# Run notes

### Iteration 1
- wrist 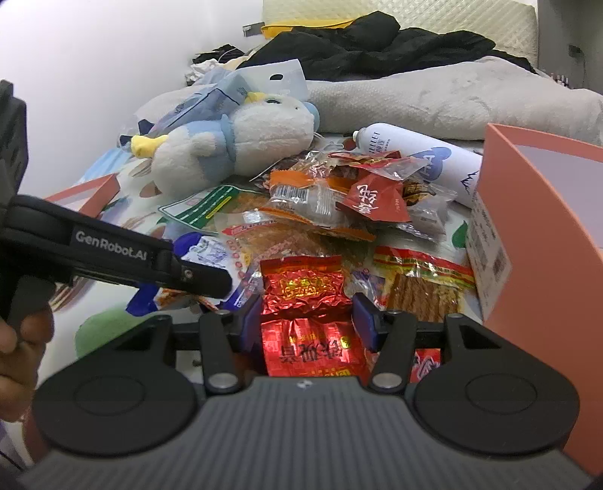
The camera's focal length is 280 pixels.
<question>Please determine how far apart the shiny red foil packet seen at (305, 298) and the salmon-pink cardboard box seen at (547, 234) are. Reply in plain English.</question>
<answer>The straight-line distance between the shiny red foil packet seen at (305, 298) and the salmon-pink cardboard box seen at (547, 234) is 12.8 cm.</answer>

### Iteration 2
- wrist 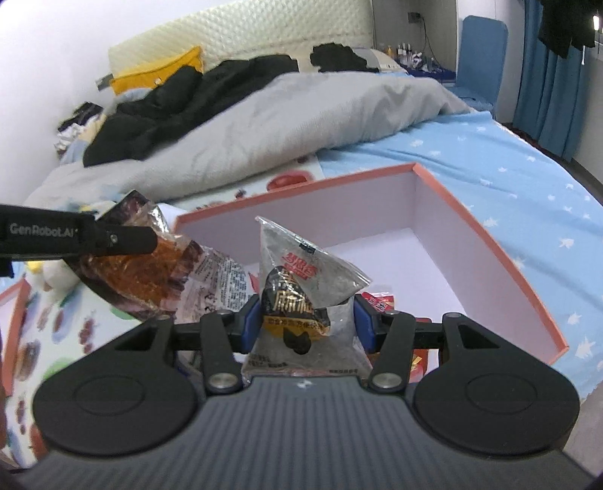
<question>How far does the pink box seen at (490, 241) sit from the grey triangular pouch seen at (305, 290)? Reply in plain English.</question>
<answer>The estimated distance from the pink box seen at (490, 241) to the grey triangular pouch seen at (305, 290) is 21.5 cm.</answer>
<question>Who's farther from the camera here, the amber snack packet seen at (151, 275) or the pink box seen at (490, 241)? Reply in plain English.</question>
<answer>In this photo, of the amber snack packet seen at (151, 275) and the pink box seen at (490, 241), the more distant one is the pink box.</answer>
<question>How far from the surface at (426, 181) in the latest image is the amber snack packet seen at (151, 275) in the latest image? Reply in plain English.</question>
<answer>A straight line from the amber snack packet seen at (151, 275) in the latest image to the surface at (426, 181) in the latest image would be 32.2 cm long.</answer>
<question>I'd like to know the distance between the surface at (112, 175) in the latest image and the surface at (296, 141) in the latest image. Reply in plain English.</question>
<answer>The distance of the surface at (112, 175) in the latest image from the surface at (296, 141) in the latest image is about 48.5 cm.</answer>
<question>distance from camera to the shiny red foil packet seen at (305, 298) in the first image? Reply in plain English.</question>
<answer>From the look of it, the shiny red foil packet seen at (305, 298) in the first image is 14.4 cm from the camera.</answer>
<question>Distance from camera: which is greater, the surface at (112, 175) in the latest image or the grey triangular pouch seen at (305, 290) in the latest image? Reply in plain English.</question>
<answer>Of the surface at (112, 175) in the latest image and the grey triangular pouch seen at (305, 290) in the latest image, the one with the larger depth is the surface at (112, 175) in the latest image.</answer>
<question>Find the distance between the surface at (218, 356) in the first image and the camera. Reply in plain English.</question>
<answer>The distance from the camera to the surface at (218, 356) in the first image is 6.7 cm.</answer>
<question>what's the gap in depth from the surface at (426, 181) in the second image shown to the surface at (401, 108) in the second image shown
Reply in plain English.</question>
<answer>The surface at (401, 108) in the second image shown is more remote from the camera than the surface at (426, 181) in the second image shown by 31.0 cm.</answer>
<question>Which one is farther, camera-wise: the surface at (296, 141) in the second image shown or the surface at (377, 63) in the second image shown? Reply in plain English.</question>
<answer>Between the surface at (296, 141) in the second image shown and the surface at (377, 63) in the second image shown, the greater distance from the camera belongs to the surface at (377, 63) in the second image shown.</answer>
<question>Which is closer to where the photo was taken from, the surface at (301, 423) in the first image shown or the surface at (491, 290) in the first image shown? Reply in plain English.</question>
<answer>Checking the surface at (301, 423) in the first image shown against the surface at (491, 290) in the first image shown, the one with less depth is the surface at (301, 423) in the first image shown.</answer>
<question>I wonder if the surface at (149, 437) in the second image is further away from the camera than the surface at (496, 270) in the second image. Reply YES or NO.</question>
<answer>NO.</answer>
